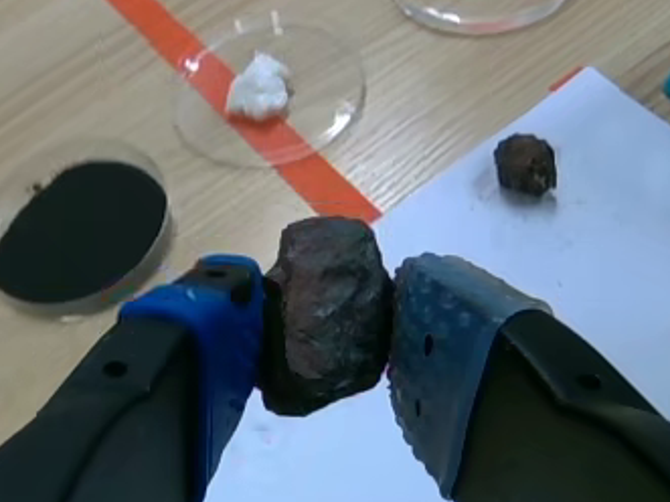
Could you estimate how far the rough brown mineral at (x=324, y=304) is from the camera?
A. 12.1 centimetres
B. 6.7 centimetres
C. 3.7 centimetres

A.

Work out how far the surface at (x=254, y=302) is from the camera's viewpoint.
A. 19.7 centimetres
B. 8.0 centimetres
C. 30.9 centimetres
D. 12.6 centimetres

D.

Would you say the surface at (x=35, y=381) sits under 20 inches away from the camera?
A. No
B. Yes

B.

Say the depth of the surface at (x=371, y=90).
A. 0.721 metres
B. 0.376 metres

B.

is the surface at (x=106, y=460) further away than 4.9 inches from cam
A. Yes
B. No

B.

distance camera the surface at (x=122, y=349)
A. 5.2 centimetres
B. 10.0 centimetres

B.

